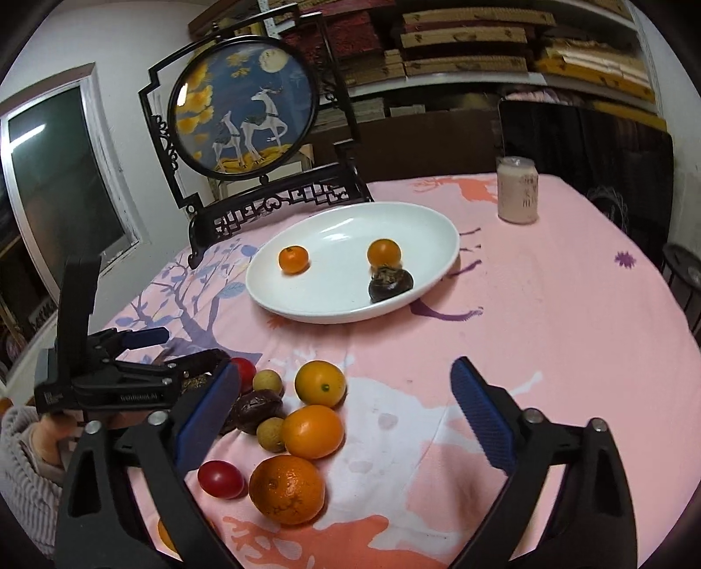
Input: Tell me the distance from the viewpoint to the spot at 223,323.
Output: about 29.9 centimetres
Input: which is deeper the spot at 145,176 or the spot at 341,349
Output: the spot at 145,176
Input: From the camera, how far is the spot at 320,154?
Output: about 116.7 centimetres
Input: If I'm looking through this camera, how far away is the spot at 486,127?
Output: about 84.6 centimetres
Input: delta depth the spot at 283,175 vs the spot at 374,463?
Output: about 110.3 centimetres
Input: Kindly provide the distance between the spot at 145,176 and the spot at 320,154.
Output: about 93.7 centimetres
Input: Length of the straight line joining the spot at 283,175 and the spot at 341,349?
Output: about 122.4 centimetres
